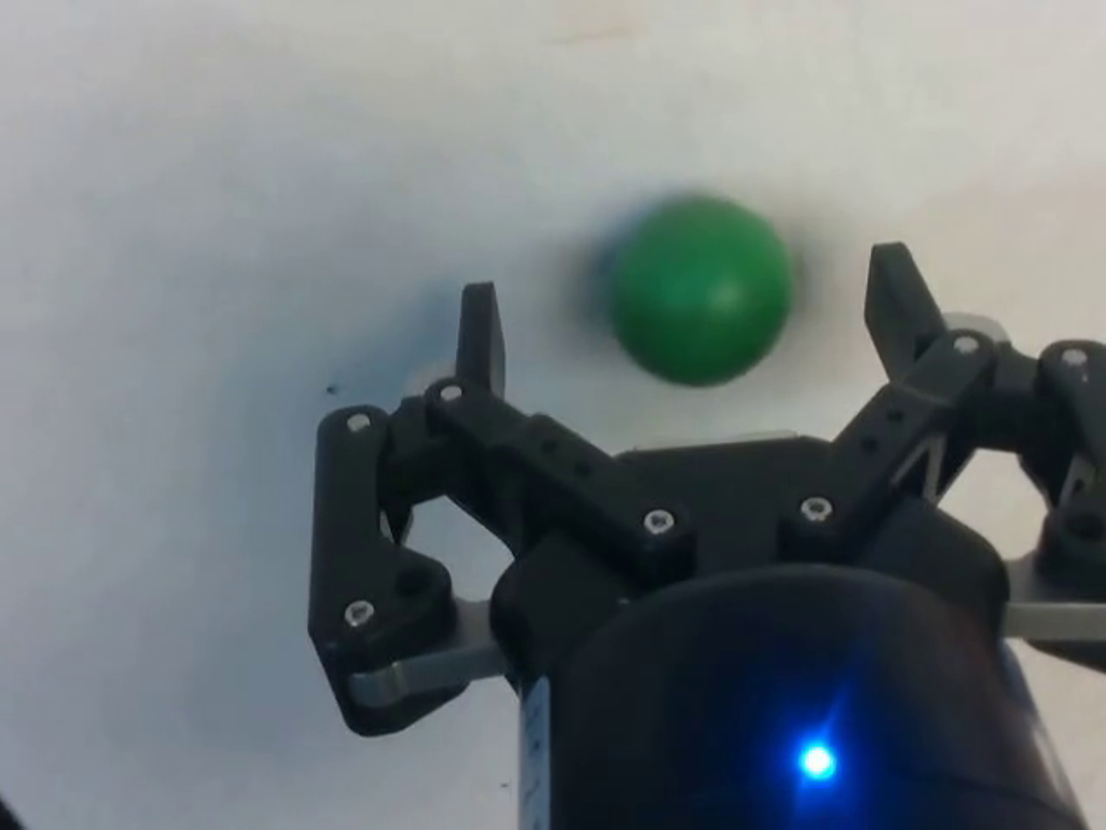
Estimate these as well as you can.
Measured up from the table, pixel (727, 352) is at 45 millimeters.
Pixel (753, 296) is 42 millimeters above the table.
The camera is 245 millimeters above the table.
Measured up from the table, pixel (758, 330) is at 43 millimeters.
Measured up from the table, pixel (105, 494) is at 0 millimeters.
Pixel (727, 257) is 39 millimeters above the table.
